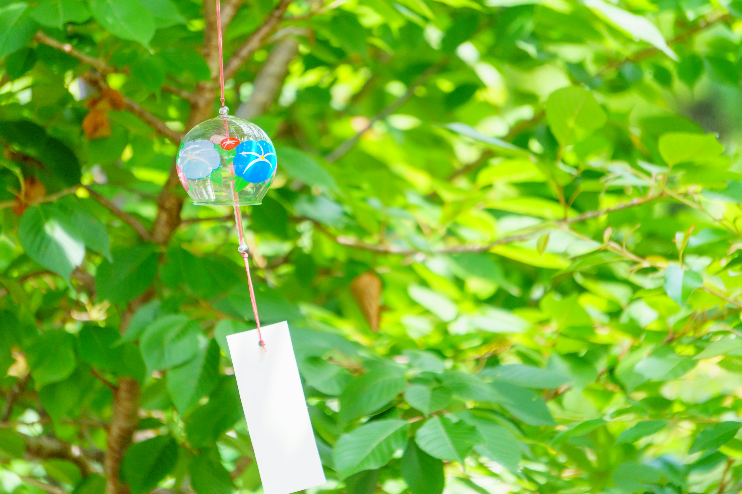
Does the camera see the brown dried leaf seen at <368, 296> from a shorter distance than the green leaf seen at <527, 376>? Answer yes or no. No.
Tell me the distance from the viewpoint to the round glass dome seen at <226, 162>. Roughly 0.629 metres.
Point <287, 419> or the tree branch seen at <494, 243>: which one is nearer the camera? Point <287, 419>.
